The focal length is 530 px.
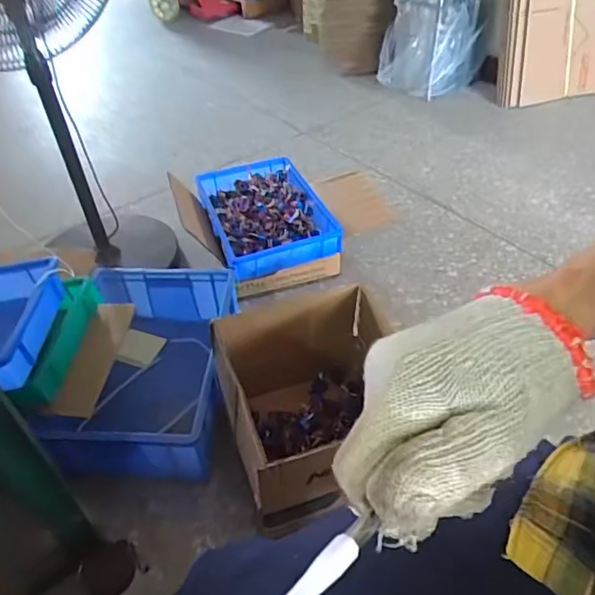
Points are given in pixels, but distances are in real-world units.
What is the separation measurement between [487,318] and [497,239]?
1405 mm

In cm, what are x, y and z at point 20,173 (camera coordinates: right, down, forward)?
(-91.6, -40.8, 173.8)

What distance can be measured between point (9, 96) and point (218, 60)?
4.015ft

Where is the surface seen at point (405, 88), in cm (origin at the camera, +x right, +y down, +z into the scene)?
(44.7, -86.4, 218.1)

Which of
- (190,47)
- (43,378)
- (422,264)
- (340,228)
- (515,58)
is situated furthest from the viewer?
(190,47)

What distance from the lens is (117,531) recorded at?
2.984ft

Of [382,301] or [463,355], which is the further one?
[382,301]

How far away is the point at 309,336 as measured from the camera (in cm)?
109.1

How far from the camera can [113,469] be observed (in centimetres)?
98.9

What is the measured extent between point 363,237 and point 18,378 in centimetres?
98.0

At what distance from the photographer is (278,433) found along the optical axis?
1052 mm

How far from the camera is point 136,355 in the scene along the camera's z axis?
1.28m

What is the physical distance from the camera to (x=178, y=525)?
0.97 m

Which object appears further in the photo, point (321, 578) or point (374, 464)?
point (374, 464)

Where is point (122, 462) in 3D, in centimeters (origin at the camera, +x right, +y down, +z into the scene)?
(-32.5, 30.6, 97.7)

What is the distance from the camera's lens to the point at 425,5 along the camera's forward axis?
6.454 feet

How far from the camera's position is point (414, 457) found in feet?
0.68

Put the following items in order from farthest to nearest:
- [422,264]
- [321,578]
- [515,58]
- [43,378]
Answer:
[515,58] > [422,264] > [43,378] > [321,578]

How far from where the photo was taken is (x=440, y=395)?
22.4 cm

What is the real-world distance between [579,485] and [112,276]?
1.11 meters

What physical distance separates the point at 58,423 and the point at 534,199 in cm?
151.0

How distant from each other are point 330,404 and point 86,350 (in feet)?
1.76

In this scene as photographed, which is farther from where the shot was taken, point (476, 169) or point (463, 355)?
point (476, 169)
